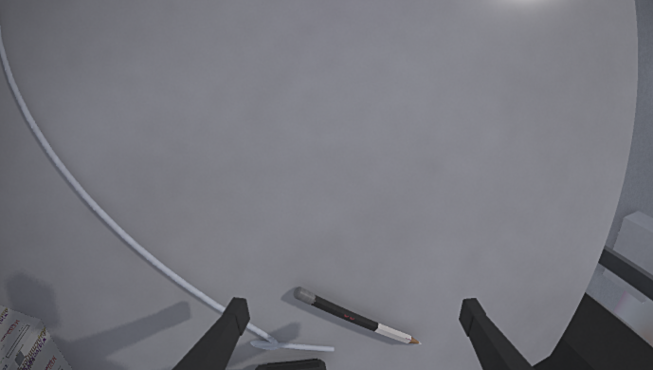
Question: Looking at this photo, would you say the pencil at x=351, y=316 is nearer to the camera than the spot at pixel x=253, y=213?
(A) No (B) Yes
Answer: (A) No

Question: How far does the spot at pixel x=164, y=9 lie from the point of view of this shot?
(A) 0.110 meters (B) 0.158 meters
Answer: (A) 0.110 meters

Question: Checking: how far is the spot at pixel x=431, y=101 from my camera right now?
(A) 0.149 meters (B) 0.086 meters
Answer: (A) 0.149 meters

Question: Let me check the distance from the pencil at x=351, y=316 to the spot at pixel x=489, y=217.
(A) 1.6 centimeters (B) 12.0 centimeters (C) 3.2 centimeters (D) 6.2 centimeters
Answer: (B) 12.0 centimeters

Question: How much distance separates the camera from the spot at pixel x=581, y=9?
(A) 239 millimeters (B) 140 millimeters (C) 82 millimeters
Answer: (B) 140 millimeters

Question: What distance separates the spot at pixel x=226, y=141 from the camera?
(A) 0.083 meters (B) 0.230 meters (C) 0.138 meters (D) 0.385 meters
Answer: (C) 0.138 meters

